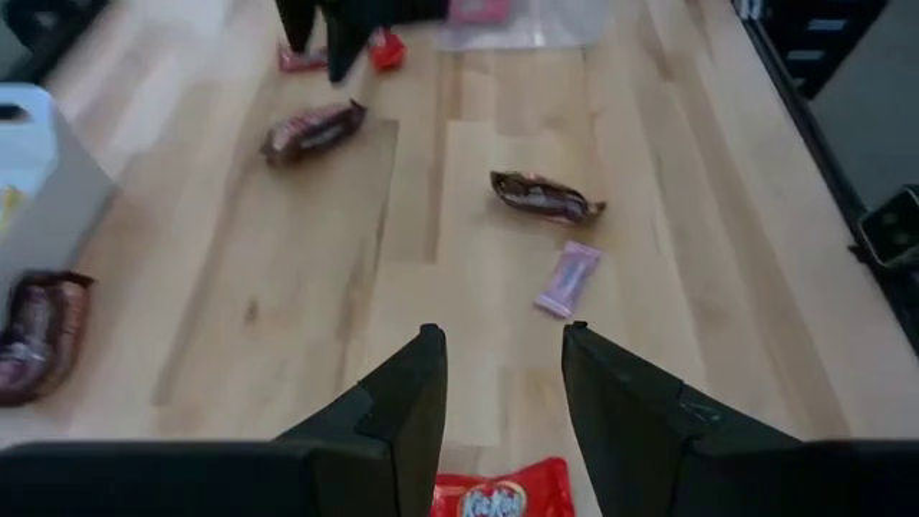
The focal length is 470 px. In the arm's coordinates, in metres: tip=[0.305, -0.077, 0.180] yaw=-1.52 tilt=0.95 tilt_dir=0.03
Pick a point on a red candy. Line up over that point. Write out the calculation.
Red candy: at (527, 493)
Where the gripper would land: (477, 478)
Error right in the picture ≈ 0.026 m
Error up in the picture ≈ -0.008 m
Picture right, in the arm's axes = (cos(yaw), sin(yaw)) = (cos(-1.52), sin(-1.52)) = (0.051, -0.999)
Picture up, in the arm's axes = (-sin(yaw), cos(yaw)) = (0.999, 0.051)
Move = error right * picture right + error up * picture up = 0.026 * (0.051, -0.999) + (-0.008) * (0.999, 0.051) = (-0.007, -0.026) m
Target = tip + move = (0.305, -0.077) + (-0.007, -0.026) = (0.298, -0.103) m
Distance to move = sqrt((-0.007)^2 + (-0.026)^2) = 0.027 m
Lined up before the move (within 0.02 m)? 0.027 >= 0.02, so no
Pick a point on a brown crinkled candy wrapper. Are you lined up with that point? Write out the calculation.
Brown crinkled candy wrapper: at (532, 193)
Where the gripper would land: (477, 478)
Error right in the picture ≈ 0.044 m
Error up in the picture ≈ 0.195 m
Picture right, in the arm's axes = (cos(yaw), sin(yaw)) = (cos(-1.52), sin(-1.52)) = (0.051, -0.999)
Picture up, in the arm's axes = (-sin(yaw), cos(yaw)) = (0.999, 0.051)
Move = error right * picture right + error up * picture up = 0.044 * (0.051, -0.999) + 0.195 * (0.999, 0.051) = (0.197, -0.034) m
Target = tip + move = (0.305, -0.077) + (0.197, -0.034) = (0.502, -0.111) m
Distance to move = sqrt(0.197^2 + (-0.034)^2) = 0.200 m
Lined up (within 0.02 m)? 0.200 >= 0.02, so no
